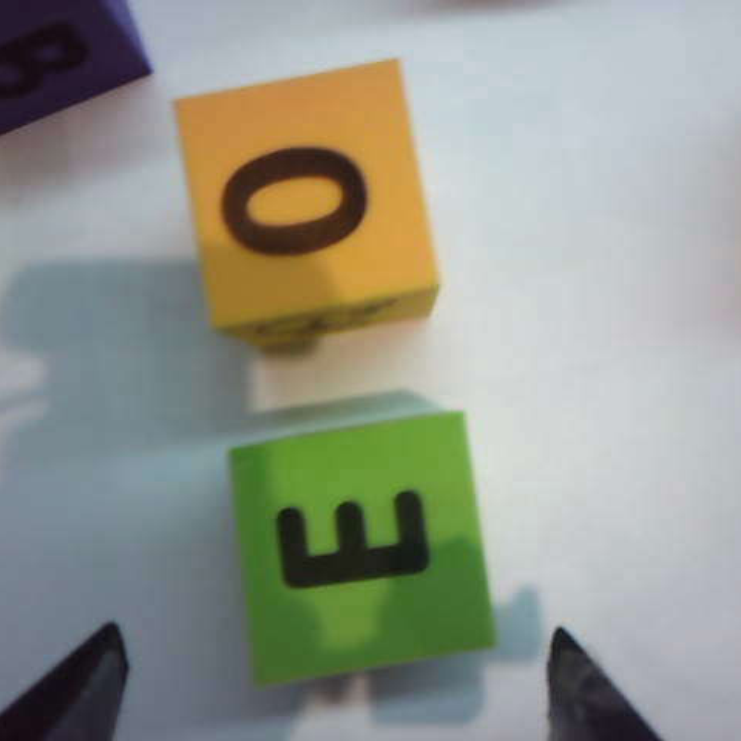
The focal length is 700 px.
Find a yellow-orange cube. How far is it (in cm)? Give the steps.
Location: (301, 165)
Opposite edges: (196, 228), (419, 186)
Size in the image = √((419 − 196)² + (228 − 186)²) = 227 px
True size ≈ 4.9 cm
Depth = focal length × true size / size in the image = 700 × 4.9 / 227 = 15.1 cm
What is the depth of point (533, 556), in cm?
19.6
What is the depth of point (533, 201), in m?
0.201
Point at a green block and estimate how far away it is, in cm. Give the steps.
Location: (363, 564)
Opposite edges: (241, 565), (479, 530)
Size in the image = √((479 − 241)² + (565 − 530)²) = 241 px
True size ≈ 5.0 cm
Depth = focal length × true size / size in the image = 700 × 5.0 / 241 = 14.5 cm
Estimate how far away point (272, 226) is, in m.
0.150
